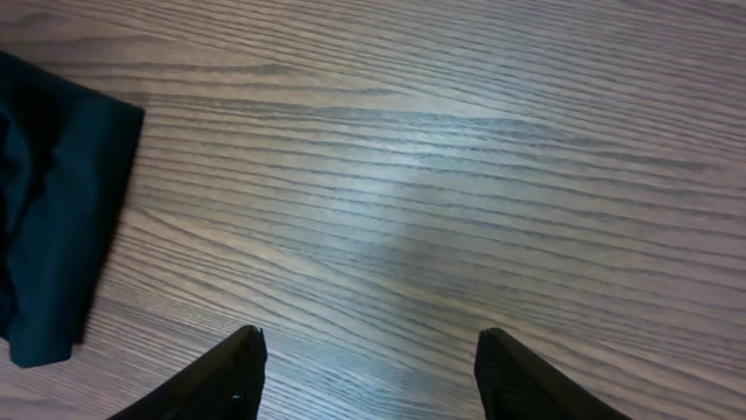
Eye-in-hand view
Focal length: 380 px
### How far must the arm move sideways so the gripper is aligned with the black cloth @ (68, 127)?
That's 7.8 inches to the left.

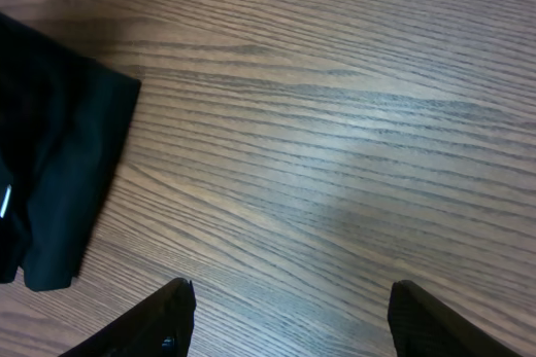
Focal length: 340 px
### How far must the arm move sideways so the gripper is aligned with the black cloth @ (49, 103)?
That's 7.4 inches to the left.

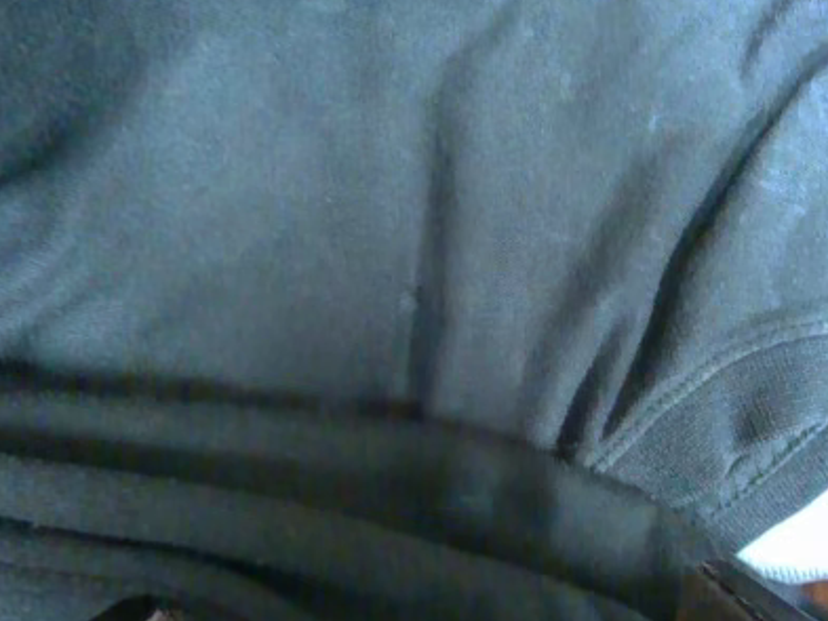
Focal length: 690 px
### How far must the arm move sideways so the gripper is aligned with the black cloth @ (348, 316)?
That's 0.8 inches to the left.

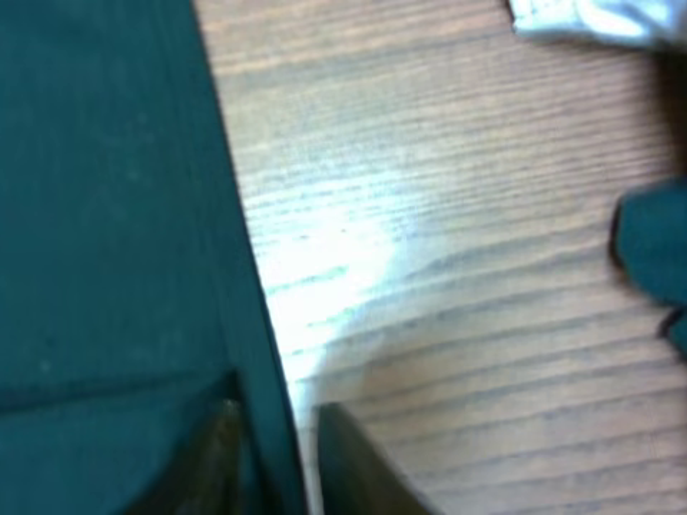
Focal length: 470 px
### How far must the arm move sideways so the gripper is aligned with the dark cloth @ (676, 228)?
That's 5.2 inches to the right.

